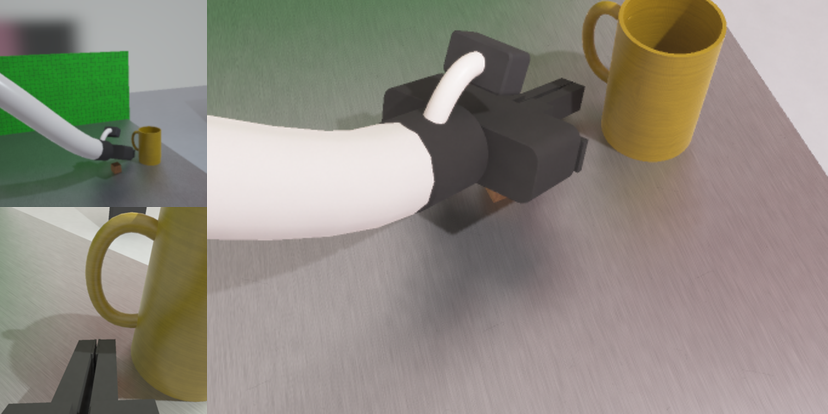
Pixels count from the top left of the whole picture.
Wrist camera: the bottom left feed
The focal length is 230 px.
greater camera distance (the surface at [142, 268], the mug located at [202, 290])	the surface at [142, 268]
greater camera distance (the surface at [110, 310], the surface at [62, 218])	the surface at [62, 218]
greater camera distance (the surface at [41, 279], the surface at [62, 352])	the surface at [41, 279]
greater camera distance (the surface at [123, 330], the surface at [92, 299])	the surface at [123, 330]
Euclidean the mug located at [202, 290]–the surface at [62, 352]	10.5cm
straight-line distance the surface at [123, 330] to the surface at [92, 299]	5.2cm
